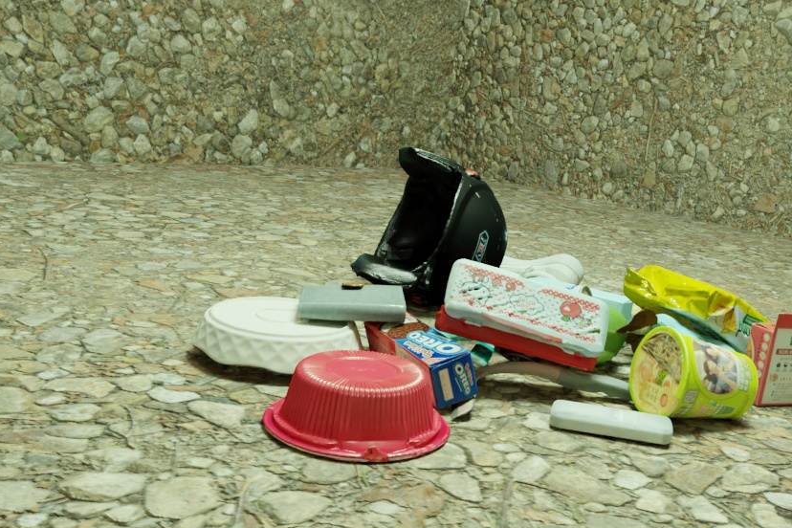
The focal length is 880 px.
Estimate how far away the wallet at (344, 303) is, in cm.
110.4
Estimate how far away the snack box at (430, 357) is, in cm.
105.0
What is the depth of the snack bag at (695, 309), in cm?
128.2
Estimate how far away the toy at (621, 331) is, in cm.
122.3
